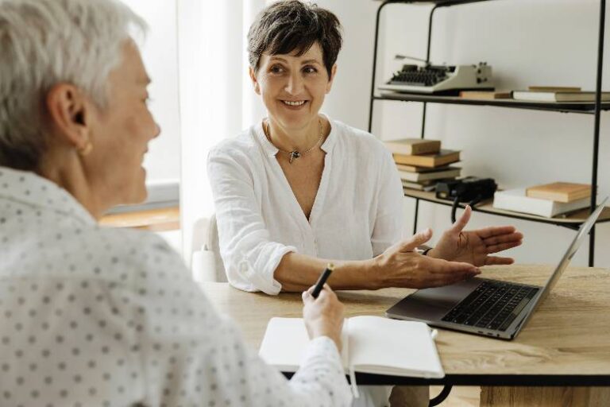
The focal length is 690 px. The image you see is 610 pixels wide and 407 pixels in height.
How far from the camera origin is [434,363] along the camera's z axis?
115cm

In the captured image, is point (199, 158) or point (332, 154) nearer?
point (332, 154)

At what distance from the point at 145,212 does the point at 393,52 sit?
5.58 ft

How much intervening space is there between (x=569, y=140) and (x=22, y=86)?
245cm

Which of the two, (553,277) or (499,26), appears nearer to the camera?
(553,277)

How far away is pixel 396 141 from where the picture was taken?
298 cm

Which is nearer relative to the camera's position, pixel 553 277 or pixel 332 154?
pixel 553 277

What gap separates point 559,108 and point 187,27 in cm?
152

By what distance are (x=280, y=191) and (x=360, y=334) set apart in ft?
2.19

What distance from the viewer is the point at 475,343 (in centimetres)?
126

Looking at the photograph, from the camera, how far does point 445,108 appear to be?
3213 millimetres

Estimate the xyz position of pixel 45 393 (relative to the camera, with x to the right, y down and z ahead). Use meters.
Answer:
(-0.27, 0.19, 0.70)

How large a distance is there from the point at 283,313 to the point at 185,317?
0.67 meters

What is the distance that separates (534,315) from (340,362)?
560 mm

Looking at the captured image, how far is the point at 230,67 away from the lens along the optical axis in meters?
2.97

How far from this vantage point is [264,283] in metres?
1.52

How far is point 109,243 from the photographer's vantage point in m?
0.74

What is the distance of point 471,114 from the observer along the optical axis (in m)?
3.12

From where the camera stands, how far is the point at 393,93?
9.79ft

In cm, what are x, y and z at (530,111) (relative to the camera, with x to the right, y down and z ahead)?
(95, -39, 289)

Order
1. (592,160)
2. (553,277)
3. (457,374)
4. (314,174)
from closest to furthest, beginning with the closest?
(457,374) < (553,277) < (314,174) < (592,160)

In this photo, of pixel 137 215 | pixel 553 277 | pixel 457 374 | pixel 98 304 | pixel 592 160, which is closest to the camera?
pixel 98 304

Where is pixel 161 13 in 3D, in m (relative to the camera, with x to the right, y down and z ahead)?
(-0.74, -0.98, 3.56)
